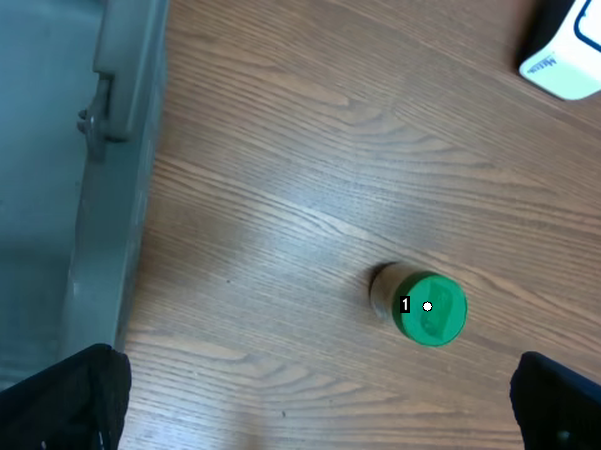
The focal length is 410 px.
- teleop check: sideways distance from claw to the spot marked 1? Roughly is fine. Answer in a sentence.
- Measured left/right from the fingertips, the spot marked 1 sits 10 centimetres right.
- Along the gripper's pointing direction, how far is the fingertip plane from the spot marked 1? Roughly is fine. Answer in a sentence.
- Only counting the approach direction, the spot marked 1 is forward of the fingertip plane by 22 centimetres.
